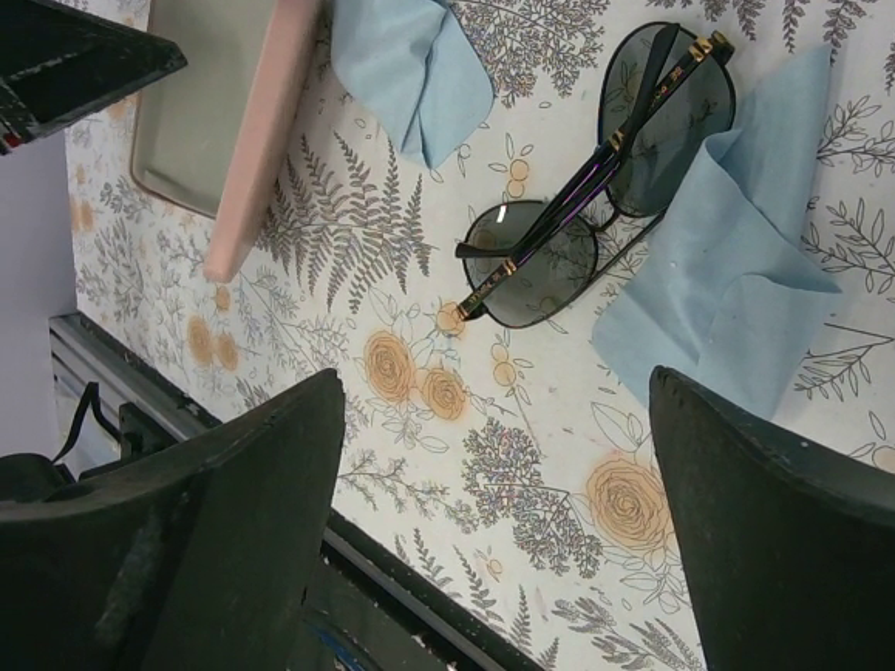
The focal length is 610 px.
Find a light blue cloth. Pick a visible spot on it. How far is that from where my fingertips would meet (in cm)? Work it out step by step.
Where the fingertips would meet: pixel (493, 385), depth ≈ 14.9 cm
Light blue cloth: pixel (727, 303), depth ≈ 20.3 cm
Ahead = object depth - fingertip depth = 20.3 - 14.9 = 5.4 cm
Right of the fingertips ≈ 7.8 cm
Down from the fingertips ≈ -2.0 cm
Straight-line distance = √(ahead² + right² + down²) = √(5.4² + 7.8² + (-2.0)²) = 9.7 cm
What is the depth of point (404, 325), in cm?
31.6
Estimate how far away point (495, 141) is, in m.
0.26
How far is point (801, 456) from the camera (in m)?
0.09
